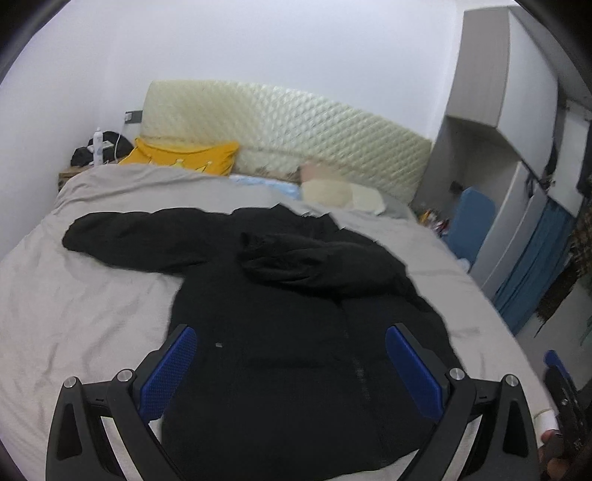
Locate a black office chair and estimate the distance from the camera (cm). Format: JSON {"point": null, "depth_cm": null}
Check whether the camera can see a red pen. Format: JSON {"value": false}
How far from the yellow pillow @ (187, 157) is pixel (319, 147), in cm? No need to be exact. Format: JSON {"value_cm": 67}
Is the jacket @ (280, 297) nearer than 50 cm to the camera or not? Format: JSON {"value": true}
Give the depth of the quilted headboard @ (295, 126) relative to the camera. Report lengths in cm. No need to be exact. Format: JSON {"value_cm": 109}
